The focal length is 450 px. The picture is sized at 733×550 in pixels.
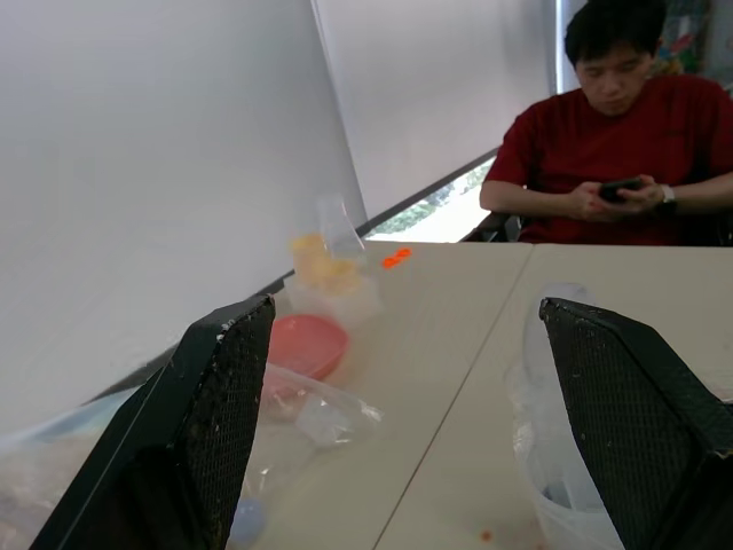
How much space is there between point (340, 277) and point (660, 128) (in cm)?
88.3

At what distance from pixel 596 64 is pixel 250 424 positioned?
3.762ft

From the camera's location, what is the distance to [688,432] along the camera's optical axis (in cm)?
6.0

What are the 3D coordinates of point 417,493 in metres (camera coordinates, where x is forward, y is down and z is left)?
(0.374, 0.180, -0.042)

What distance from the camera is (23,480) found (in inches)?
13.91

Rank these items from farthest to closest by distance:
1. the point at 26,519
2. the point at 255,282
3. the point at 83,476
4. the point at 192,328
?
the point at 255,282 → the point at 26,519 → the point at 192,328 → the point at 83,476

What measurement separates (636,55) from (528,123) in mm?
268

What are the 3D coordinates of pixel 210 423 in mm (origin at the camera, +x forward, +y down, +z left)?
(67, 22, 23)

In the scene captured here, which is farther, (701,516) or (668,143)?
(668,143)

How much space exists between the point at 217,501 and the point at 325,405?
0.367 meters

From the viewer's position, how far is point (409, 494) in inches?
14.75

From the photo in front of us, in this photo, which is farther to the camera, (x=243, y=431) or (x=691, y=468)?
(x=243, y=431)

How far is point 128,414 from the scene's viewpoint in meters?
0.063

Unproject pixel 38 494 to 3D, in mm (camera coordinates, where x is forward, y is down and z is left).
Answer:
(343, 167, 254)

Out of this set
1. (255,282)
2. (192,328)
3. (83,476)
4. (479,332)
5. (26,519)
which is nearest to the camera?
(83,476)

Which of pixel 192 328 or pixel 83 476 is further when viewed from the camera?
pixel 192 328

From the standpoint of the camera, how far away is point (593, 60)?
0.968 meters

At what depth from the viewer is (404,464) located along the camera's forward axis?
40.3 cm

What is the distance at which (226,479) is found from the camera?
0.072 meters

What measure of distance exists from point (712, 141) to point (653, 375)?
1.208 meters

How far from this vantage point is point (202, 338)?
0.074 m

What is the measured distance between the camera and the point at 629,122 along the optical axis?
103.3cm
